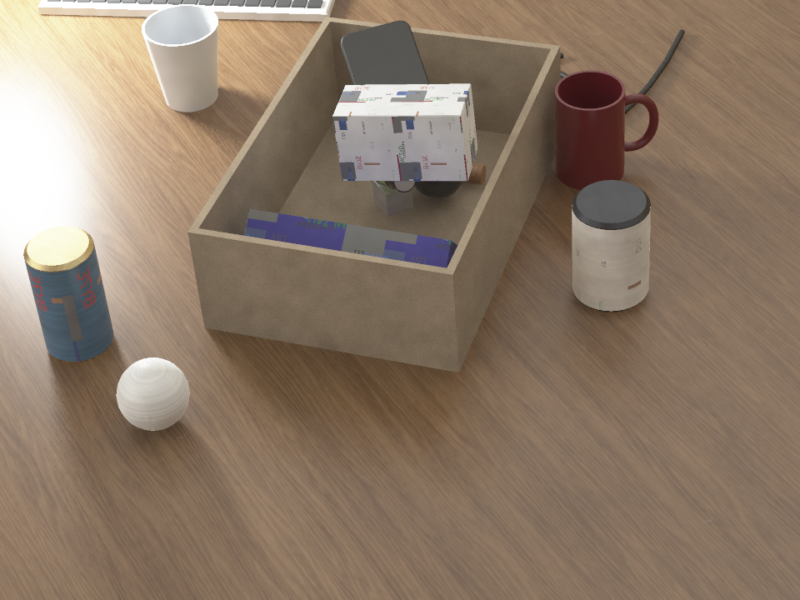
Prompt: What depth does the camera see the can at [69, 293] at?
Response: 1.79 metres

Prompt: What depth does the camera see the cup at [184, 55] at?
Response: 2.09 metres

Prompt: What depth does the camera see the ball at [152, 394] at?
Response: 1.72 metres

Prompt: What depth does the camera see pixel [316, 208] at?
Response: 2.00 metres

Prompt: What depth does the camera see pixel [325, 104] at?
Response: 2.08 metres

Prompt: What depth does the camera see pixel [356, 297] at?
Response: 1.78 metres

Prompt: Going by depth from the camera, is pixel [294, 54] the nearer one relative to pixel [177, 405]? True or false?
Response: false

Prompt: Has pixel [304, 203] got more than 3 metres of space between it and the camera? True or false?
Response: false

